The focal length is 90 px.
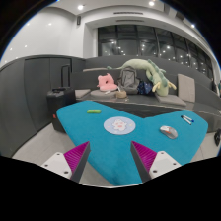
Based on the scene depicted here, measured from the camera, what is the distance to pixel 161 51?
2.018 m

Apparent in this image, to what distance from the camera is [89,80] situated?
1.541 m

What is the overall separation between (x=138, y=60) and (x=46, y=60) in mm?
1548

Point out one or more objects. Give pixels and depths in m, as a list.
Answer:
- pink plush (107,83): 1.434 m
- black suitcase (59,99): 0.807 m
- grey partition (44,74): 0.943 m
- small grey mouse (169,130): 0.392 m
- long plush toy (148,71): 1.199 m
- teal mat (109,138): 0.426 m

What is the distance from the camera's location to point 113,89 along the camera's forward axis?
1.313 metres

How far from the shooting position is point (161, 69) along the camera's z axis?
46.19 inches

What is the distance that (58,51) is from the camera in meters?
1.742

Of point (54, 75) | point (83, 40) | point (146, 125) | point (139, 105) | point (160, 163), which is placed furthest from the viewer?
point (83, 40)

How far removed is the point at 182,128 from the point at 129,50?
2.828 m

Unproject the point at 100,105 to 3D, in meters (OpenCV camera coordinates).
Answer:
(-0.109, -0.053, 0.896)

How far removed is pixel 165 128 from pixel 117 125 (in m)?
0.293

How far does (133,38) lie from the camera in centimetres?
208.6

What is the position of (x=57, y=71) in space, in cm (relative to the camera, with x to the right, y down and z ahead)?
(-93.0, -68.0, 119.4)

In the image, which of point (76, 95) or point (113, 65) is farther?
point (113, 65)

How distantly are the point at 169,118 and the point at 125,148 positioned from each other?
472 mm

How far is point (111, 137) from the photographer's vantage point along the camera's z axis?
0.433 m

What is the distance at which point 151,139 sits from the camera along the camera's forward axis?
0.397 m

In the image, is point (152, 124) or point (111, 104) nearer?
point (152, 124)
